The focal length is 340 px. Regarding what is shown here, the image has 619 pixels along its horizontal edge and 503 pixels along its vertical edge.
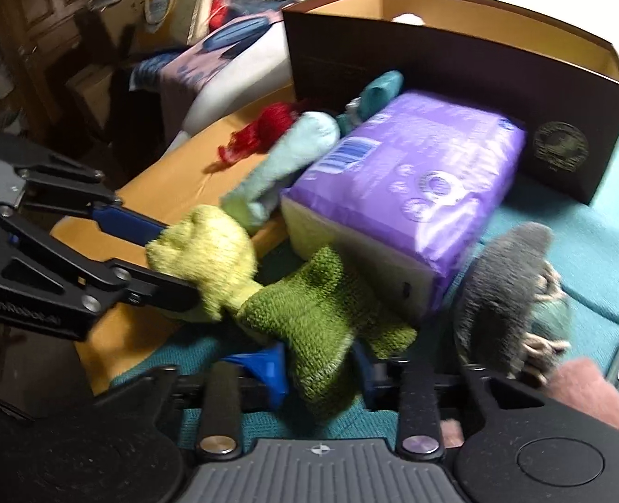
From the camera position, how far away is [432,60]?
0.216 meters

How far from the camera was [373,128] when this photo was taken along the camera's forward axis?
19.7cm

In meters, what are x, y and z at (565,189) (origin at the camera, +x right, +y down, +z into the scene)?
(0.207, -0.053, 0.220)

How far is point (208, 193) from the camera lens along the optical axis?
0.281 m

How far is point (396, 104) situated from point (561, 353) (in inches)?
7.20

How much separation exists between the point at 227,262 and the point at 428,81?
200 mm

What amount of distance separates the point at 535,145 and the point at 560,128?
2.8cm

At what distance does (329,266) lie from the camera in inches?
6.42

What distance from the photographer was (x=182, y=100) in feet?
1.832

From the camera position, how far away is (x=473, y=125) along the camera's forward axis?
191 millimetres

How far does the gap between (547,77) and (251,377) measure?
0.813 feet

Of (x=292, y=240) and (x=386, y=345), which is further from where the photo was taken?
(x=292, y=240)

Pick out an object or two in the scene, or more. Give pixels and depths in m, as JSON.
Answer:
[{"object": "green sock", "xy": [322, 326], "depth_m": 0.148}]

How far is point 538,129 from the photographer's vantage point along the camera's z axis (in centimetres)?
20.3

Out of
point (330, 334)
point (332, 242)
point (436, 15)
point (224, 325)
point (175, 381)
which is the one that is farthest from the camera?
point (436, 15)

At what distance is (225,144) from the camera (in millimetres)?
326

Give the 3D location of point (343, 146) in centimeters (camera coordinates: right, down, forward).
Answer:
(1.9, -6.1, 19.4)

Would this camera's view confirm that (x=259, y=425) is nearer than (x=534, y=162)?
Yes
